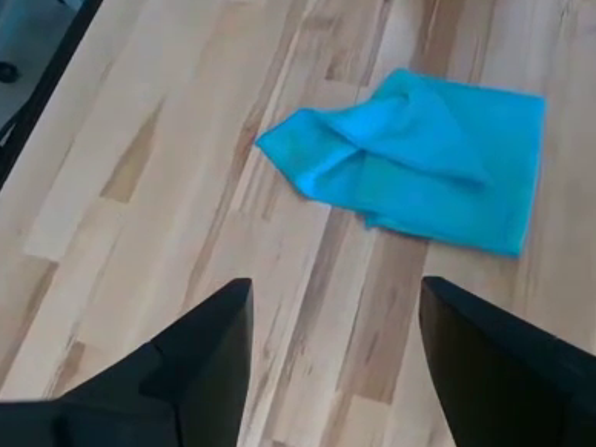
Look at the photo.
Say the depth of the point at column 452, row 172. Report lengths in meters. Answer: It's about 0.411m away.
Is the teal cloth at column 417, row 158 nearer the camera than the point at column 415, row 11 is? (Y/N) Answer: Y
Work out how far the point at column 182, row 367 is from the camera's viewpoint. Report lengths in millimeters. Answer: About 67mm from the camera.
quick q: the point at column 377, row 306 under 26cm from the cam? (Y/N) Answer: N
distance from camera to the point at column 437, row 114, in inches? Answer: 16.7in.
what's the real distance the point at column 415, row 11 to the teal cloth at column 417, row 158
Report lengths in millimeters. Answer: The distance is about 178mm.
